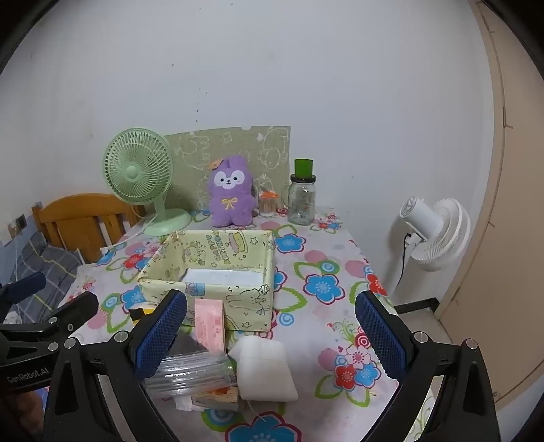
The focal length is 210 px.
Query: Which way, left or right, would the green desk fan at (138, 169) travel in the picture if someone kicked it straight away from the white fan at (439, 238)? Format: JSON
Result: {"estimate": "left"}
Query: To crop this photo so the white fan at (439, 238) is cut out but the green desk fan at (138, 169) stays in, which side should be trimmed: left or right? Format: JSON
Result: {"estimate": "right"}
